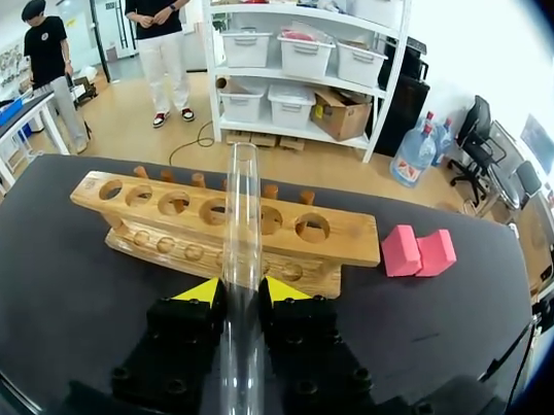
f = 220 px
[request] Judging by depth only, is point (89, 335) nearer to the viewer than point (400, 187)? (Y/N)
[reply] Y
[request] With point (292, 227) as zero, what's the depth of point (388, 128)? Reply in plain English.
[reply] Just about 132 centimeters.
[request] Which is farther out, point (141, 126) or point (360, 117)? Reply in plain English.
[reply] Point (141, 126) sits farther back.
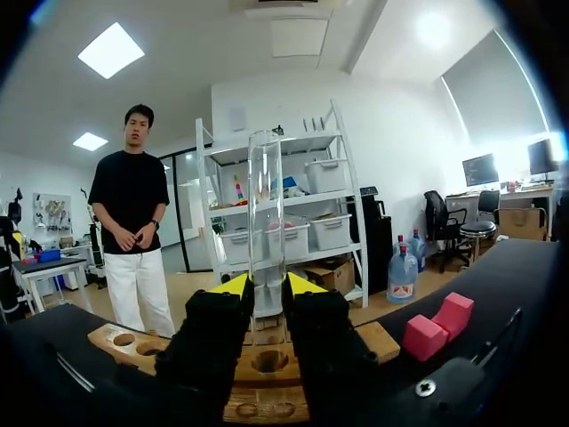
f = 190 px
[request] Judging by depth only, is point (165, 109) nearer to the viewer than point (325, 174)? (Y/N)
[reply] N
[request] With point (391, 262) as zero, what's the depth of point (412, 86)? Reply in plain English.
[reply] Just about 38 centimeters.
[request] Which is farther out, point (314, 47) or point (212, 106)? Reply in plain English.
[reply] Point (212, 106) sits farther back.
